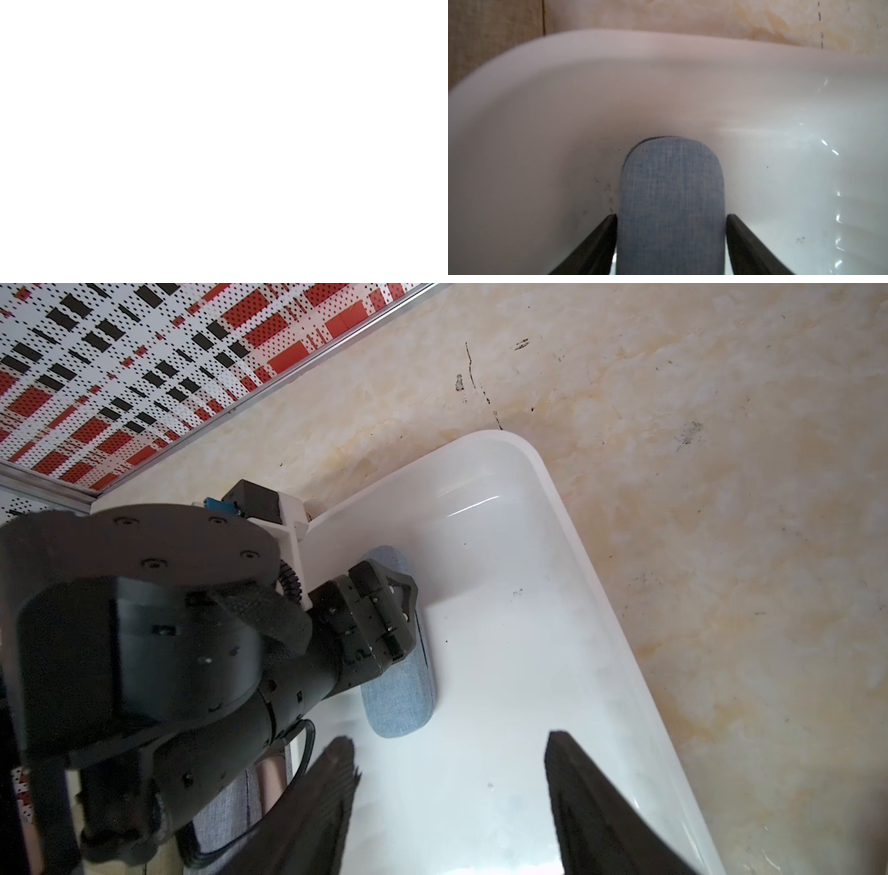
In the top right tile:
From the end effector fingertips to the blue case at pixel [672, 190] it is 1 in.
